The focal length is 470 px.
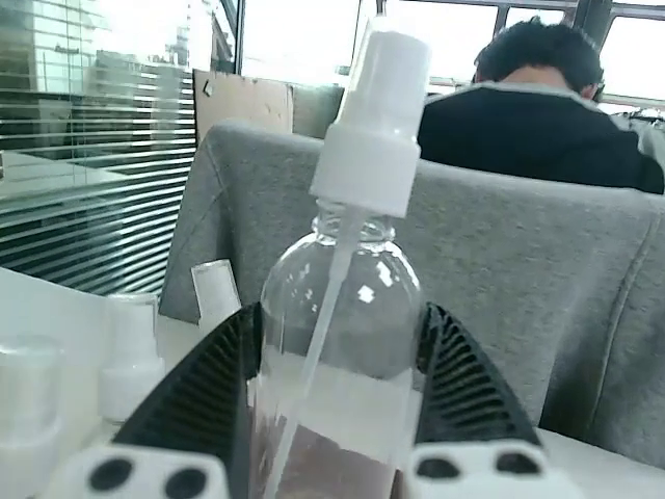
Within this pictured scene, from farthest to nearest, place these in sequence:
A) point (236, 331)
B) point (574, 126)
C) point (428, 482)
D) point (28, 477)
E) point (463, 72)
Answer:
1. point (463, 72)
2. point (574, 126)
3. point (28, 477)
4. point (236, 331)
5. point (428, 482)

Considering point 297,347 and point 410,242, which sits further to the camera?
point 410,242

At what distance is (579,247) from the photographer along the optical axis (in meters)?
0.326

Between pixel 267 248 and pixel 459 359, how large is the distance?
0.339 metres

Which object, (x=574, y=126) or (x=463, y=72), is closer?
(x=574, y=126)

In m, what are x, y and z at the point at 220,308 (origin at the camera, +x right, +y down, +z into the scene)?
(-0.053, 0.026, 0.205)

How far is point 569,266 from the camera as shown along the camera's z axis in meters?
0.331

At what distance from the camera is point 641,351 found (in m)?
0.340

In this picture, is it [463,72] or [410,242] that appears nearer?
[410,242]

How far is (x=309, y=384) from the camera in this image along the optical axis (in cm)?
12.0

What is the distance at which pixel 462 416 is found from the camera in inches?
3.51

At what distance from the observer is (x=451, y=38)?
2.382m

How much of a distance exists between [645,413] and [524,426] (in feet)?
1.095

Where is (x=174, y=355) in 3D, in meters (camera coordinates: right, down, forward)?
(-0.149, 0.094, 0.419)

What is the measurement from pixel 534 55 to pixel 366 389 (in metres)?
0.856

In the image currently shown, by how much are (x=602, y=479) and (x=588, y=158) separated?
1.339 ft

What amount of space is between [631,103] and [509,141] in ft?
7.033

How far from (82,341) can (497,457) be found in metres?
0.430

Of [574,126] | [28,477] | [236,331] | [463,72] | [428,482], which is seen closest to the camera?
[428,482]

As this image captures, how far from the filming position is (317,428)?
0.124m

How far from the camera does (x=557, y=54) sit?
0.809m

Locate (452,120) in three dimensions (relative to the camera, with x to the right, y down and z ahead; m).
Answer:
(0.156, -0.182, 0.661)

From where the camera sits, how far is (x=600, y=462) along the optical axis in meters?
0.349
